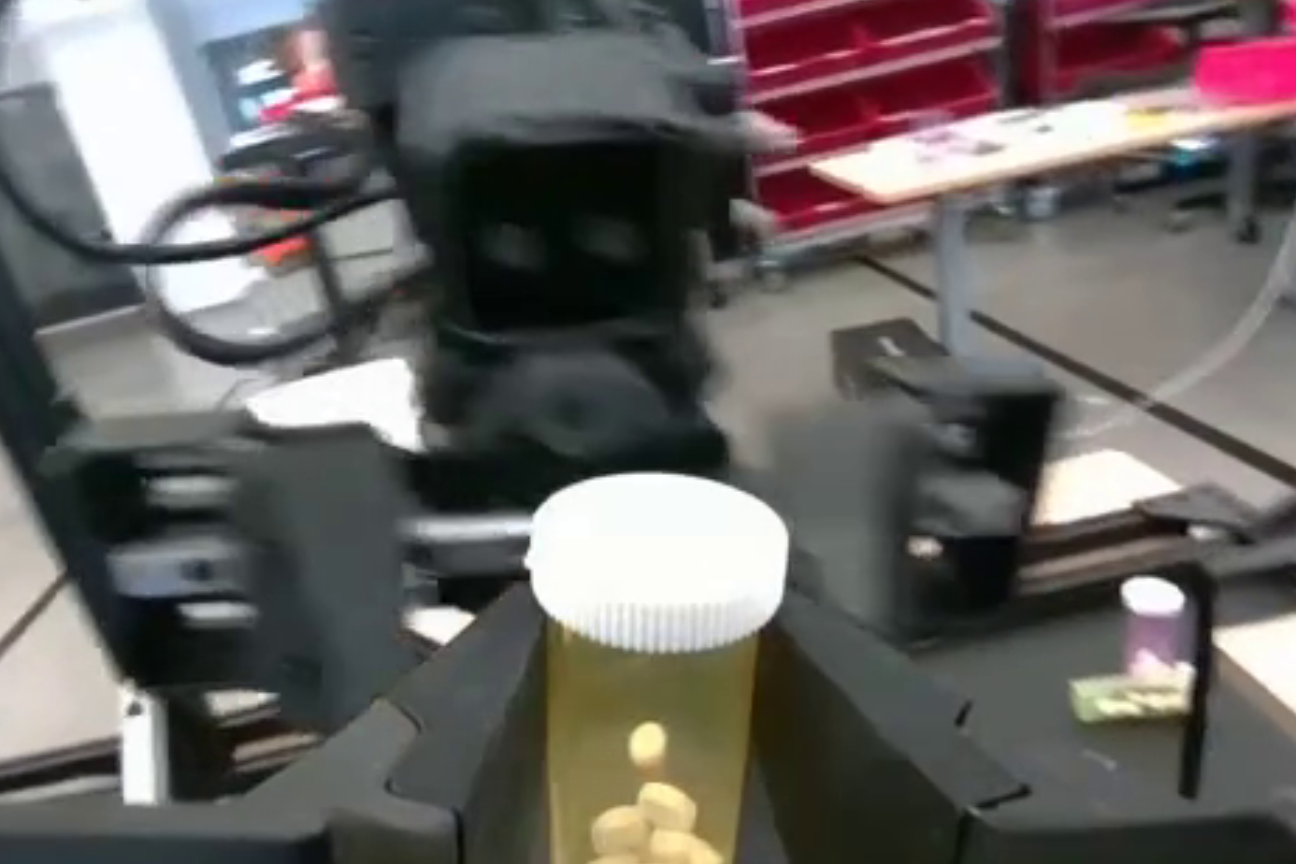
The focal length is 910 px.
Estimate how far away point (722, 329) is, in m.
4.016
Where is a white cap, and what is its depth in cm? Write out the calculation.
Pixel: (657, 545)
Edges: (528, 563), (786, 563)
Size in pixels = 786 - 528 = 258 px
Real size ≈ 2.7 cm
Depth = focal length × real size / size in pixels = 910 × 2.7 / 258 = 9.5 cm
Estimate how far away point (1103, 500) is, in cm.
69.1
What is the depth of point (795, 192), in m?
4.169
